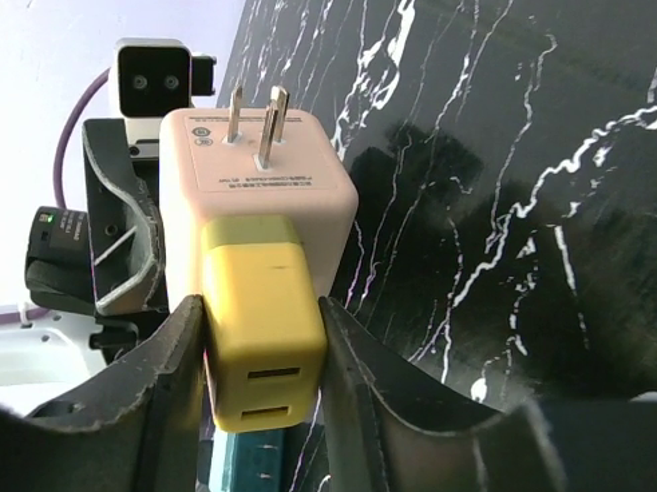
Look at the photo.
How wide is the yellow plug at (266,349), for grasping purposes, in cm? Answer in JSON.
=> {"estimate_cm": 3}
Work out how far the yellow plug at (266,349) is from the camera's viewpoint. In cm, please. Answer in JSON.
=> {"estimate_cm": 12}
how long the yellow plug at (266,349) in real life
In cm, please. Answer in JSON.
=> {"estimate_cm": 6}
